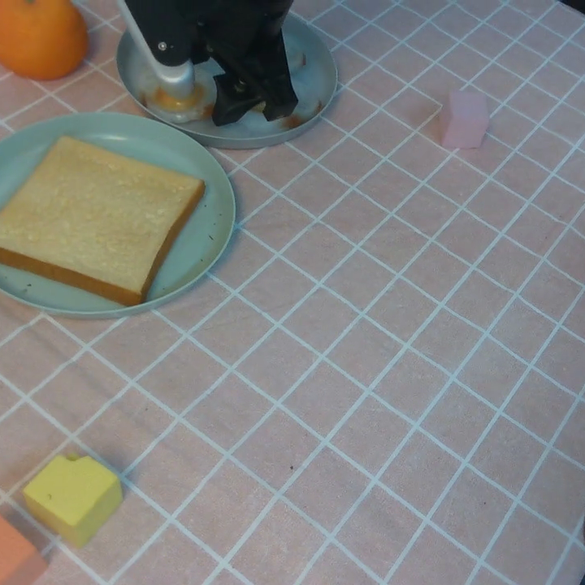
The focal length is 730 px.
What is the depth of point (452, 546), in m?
0.478
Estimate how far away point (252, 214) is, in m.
0.625
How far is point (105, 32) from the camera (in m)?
0.722
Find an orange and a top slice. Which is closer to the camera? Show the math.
Orange: at (34, 29), depth ≈ 60.6 cm
Top slice: at (84, 228), depth ≈ 52.2 cm
Depths: 52.2 < 60.6
Closer: top slice
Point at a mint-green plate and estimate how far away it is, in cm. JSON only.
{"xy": [136, 136], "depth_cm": 61.4}
